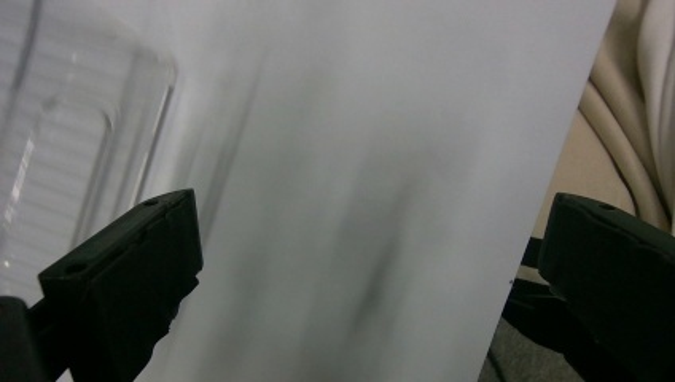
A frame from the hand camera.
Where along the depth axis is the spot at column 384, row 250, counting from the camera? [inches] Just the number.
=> 6.8
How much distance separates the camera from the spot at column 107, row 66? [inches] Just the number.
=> 6.8
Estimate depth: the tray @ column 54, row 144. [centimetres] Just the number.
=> 17.5
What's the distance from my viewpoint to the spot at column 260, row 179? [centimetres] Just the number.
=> 17.3
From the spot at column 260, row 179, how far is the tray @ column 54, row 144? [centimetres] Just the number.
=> 10.7
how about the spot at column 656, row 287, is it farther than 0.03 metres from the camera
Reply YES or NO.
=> YES
